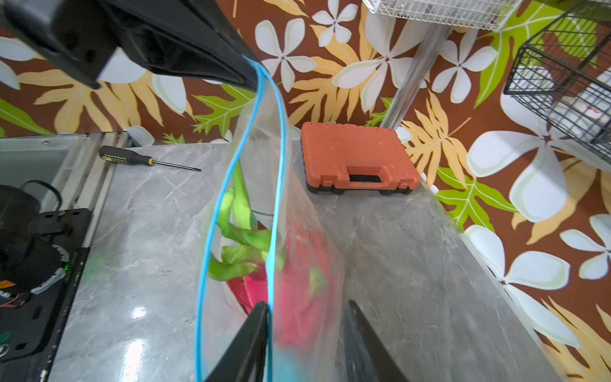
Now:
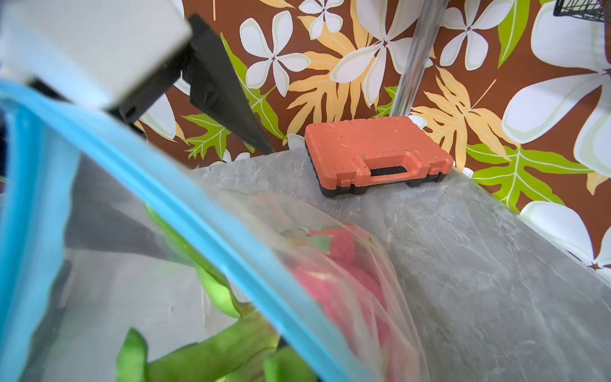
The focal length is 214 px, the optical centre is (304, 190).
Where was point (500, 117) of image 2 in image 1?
[467, 150]
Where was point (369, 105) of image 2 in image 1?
[365, 111]
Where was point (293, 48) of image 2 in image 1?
[302, 51]
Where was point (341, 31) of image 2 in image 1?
[348, 43]
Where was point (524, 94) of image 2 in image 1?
[488, 136]
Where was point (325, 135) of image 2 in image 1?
[318, 135]
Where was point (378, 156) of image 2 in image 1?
[359, 165]
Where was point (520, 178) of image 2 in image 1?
[470, 204]
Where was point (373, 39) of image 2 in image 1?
[377, 54]
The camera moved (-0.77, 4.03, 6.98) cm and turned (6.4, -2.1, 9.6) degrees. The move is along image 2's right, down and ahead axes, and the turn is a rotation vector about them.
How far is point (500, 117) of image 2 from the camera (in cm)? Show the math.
Same point in image 1: (467, 150)
Lens distortion: small
Corrected for the turn = (467, 150) rotated by (-6.4, 2.1, -9.6) degrees = (469, 146)
Parallax in x = 469 - 500 = -31 px
Pixels from centre = 469 - 304 = 165 px
Depth = (focal length × move right - pixels from centre × move ahead) / parallax = (214 × (-0.77) - 165 × 6.98) / (-31) = (-164.78 - 1151.7) / (-31) = -1316.48 / (-31) = 42.5 cm
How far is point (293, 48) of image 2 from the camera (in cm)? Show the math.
Same point in image 1: (302, 51)
Lens distortion: small, but non-square pixels can throw off triangulation
Depth ≈ 44.0 cm
